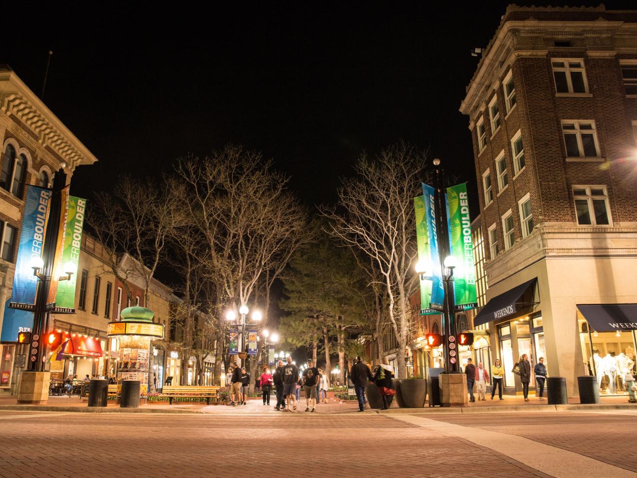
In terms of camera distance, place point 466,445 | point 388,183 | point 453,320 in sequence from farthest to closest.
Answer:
point 388,183 → point 453,320 → point 466,445

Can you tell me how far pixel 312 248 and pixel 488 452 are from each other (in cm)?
4358

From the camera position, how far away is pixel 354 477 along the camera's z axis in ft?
19.9

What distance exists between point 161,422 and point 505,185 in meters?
21.3

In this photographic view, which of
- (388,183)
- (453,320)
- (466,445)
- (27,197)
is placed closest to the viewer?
(466,445)

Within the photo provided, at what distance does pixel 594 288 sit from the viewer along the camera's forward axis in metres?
22.5

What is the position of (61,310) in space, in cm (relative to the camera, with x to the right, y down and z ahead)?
(-1088, 302, 2271)

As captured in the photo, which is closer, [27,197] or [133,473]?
[133,473]

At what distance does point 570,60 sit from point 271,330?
42.8 m

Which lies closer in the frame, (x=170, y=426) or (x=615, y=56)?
(x=170, y=426)

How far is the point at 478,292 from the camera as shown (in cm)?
3905

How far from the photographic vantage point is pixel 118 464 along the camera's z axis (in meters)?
6.80

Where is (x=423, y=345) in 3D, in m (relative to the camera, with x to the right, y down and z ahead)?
(10.41, 10.62, 53.89)

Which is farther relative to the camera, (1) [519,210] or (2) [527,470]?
(1) [519,210]

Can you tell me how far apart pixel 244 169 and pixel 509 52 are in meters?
16.0

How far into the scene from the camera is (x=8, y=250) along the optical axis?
28037 millimetres

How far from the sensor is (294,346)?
6026 centimetres

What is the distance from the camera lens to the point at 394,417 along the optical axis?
52.0 feet

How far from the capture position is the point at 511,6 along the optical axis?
25437 millimetres

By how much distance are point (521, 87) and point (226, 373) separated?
22348 millimetres

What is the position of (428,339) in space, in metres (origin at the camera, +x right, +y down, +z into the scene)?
(3.93, 3.59, 19.41)

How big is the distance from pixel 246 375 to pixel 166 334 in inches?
1151

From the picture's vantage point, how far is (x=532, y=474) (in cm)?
608
